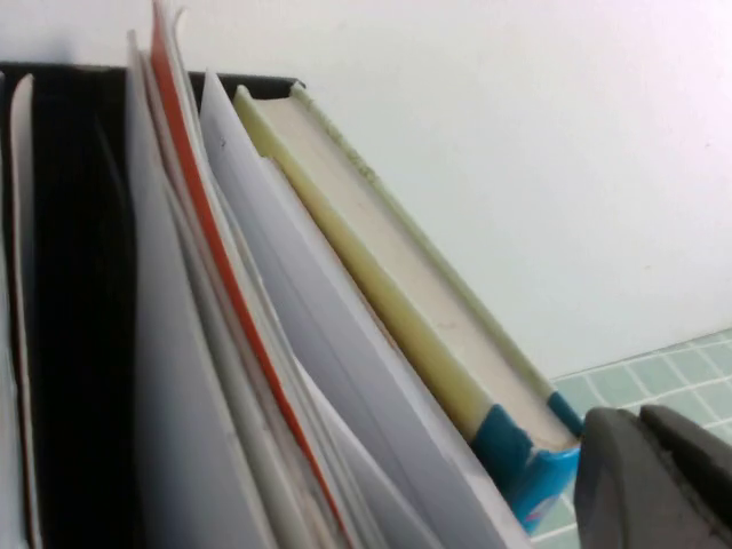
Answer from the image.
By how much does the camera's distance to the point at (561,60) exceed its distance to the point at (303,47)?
7.7 cm
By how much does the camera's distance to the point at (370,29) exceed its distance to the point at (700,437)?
21.6 cm
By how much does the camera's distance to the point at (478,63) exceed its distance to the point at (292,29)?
5.7 cm
